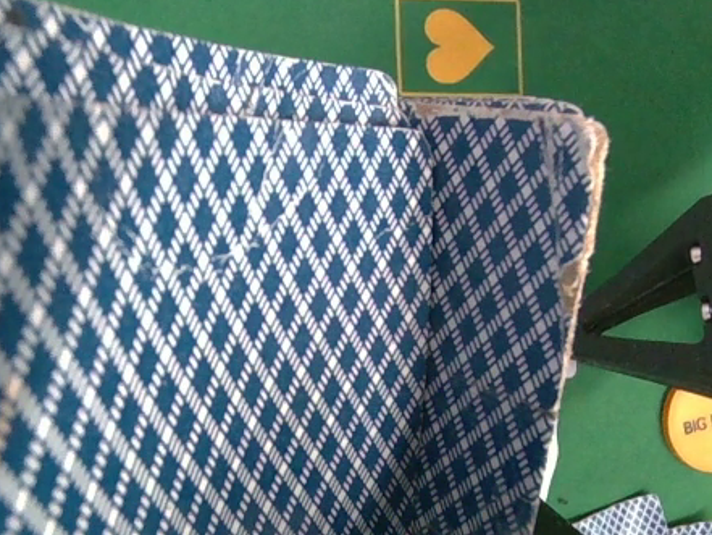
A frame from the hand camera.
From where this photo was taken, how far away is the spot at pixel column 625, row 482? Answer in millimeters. It's about 290 millimetres away.
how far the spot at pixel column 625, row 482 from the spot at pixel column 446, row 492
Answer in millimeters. Roughly 254 millimetres.
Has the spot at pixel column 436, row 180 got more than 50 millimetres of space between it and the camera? Yes
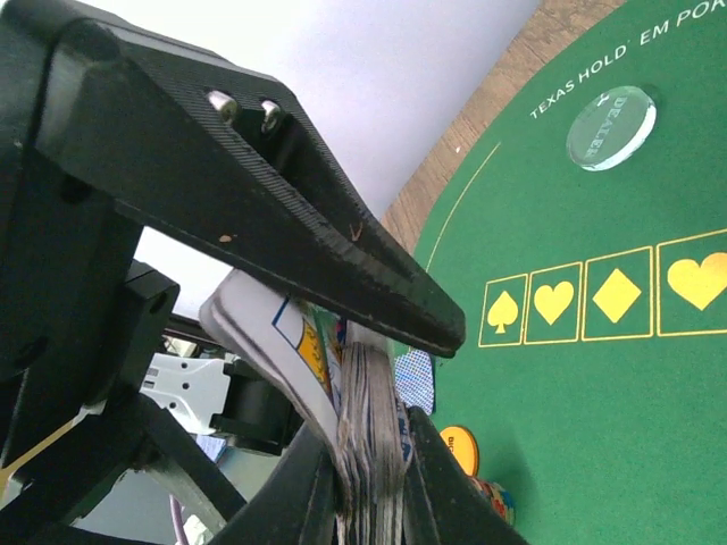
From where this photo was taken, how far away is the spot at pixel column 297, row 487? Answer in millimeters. It's about 61 millimetres away.
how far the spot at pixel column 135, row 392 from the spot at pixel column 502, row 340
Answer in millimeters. Roughly 261 millimetres.
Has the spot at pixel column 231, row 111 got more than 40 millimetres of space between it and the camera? Yes
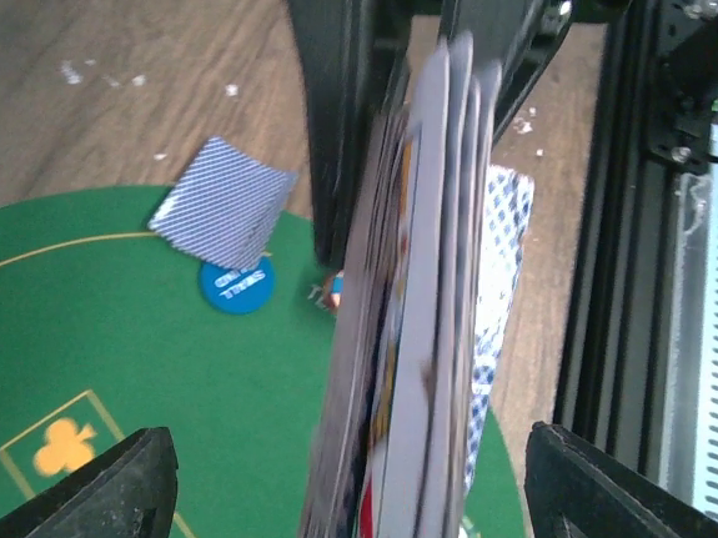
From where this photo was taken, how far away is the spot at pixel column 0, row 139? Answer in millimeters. It's about 323 millimetres away.
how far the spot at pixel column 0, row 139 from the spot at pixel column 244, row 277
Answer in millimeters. Roughly 189 millimetres.
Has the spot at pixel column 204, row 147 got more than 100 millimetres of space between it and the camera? Yes
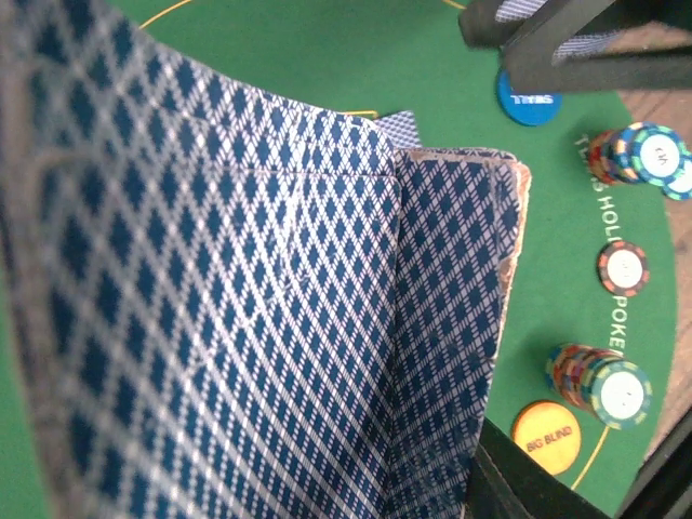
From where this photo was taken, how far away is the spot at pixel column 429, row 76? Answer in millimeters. It's about 292 millimetres away.
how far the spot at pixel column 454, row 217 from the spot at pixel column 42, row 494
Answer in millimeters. Roughly 292 millimetres.
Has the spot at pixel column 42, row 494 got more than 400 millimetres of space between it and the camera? No
